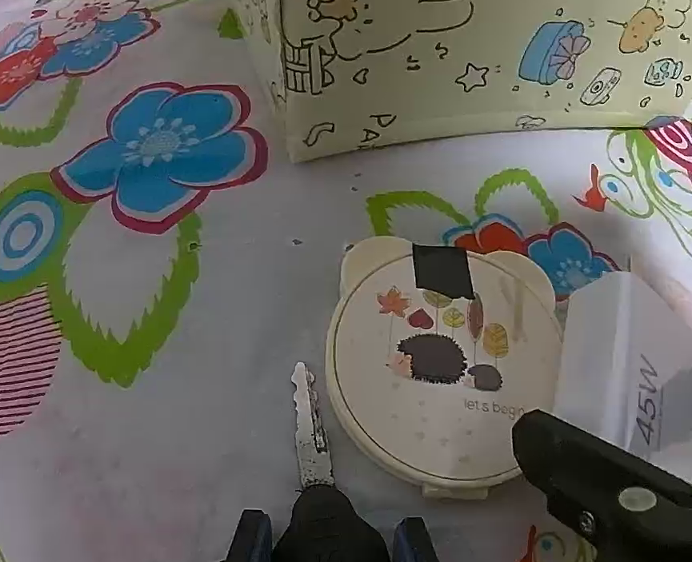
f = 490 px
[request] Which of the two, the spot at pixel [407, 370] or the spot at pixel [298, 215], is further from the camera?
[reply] the spot at pixel [298, 215]
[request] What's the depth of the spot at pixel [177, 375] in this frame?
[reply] 135mm
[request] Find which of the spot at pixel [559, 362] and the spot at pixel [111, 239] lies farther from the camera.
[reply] the spot at pixel [111, 239]
